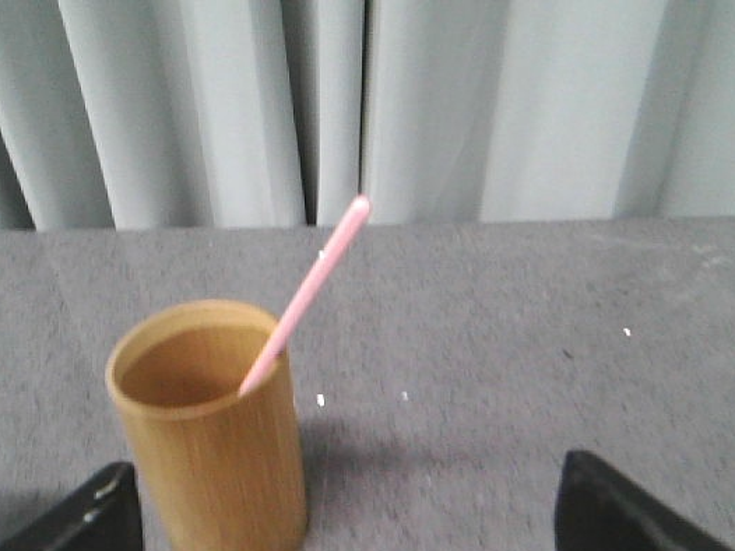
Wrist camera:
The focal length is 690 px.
Input: How far away does the bamboo holder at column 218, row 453 sit from the point where this was shot? Measure in centimetres. Roughly is fine.
Output: 30 cm
Input: Which way is the bamboo holder, left or right of the gripper jaws?
Output: Left
